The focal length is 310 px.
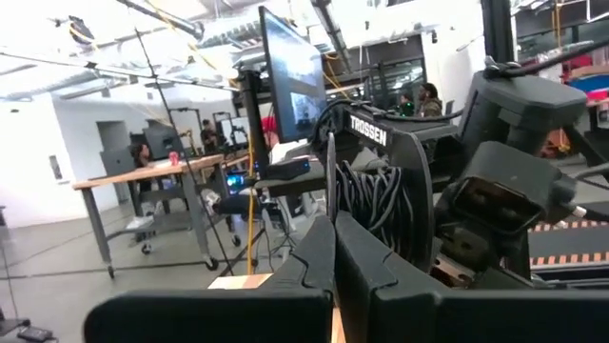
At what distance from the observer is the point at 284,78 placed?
1.043m

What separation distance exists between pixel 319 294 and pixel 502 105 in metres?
0.246

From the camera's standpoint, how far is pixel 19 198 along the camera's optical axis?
486.6 cm

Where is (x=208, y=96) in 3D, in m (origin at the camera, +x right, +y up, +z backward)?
(-1.708, 1.355, -5.360)

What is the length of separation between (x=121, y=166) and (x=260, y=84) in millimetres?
2460

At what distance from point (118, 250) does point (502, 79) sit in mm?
4348

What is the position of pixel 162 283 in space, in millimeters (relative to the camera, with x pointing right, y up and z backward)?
(-1266, -951, -2681)

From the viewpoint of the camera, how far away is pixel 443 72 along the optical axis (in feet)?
17.311

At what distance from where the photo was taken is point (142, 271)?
9.834 ft

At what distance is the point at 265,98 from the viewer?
3.757ft

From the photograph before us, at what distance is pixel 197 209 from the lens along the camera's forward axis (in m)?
2.853

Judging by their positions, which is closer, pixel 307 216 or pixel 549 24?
pixel 307 216

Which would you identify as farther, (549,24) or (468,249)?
(549,24)

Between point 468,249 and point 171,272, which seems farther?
point 171,272

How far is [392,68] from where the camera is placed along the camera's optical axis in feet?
17.050

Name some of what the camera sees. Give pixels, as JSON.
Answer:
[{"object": "dark arm housing", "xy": [408, 152]}]

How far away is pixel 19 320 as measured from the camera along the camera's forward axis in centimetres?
219.7

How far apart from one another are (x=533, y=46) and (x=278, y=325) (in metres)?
6.628
